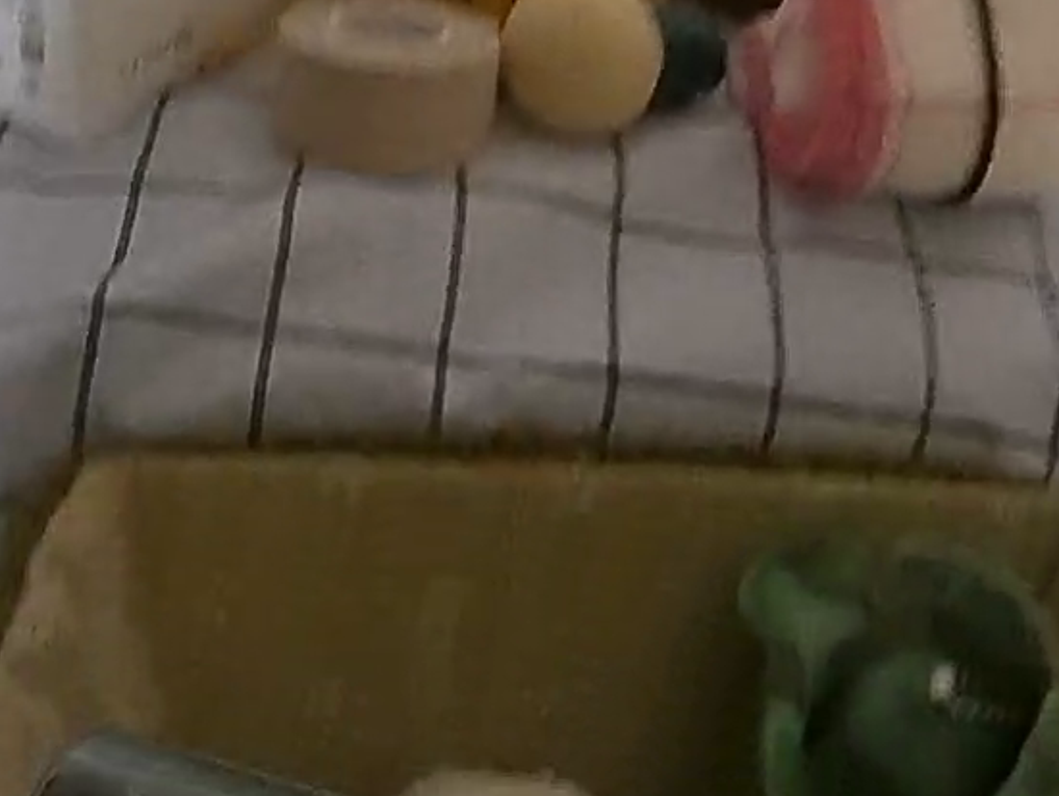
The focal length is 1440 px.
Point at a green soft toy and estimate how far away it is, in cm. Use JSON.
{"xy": [904, 737], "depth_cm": 24.0}
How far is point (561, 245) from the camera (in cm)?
28.8
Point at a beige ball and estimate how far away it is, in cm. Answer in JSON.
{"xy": [574, 53], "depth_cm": 29.5}
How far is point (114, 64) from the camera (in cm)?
29.2
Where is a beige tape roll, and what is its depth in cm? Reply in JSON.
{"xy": [382, 68], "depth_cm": 27.7}
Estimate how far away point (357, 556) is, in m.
0.280
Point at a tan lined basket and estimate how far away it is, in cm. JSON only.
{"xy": [335, 554], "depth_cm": 27.9}
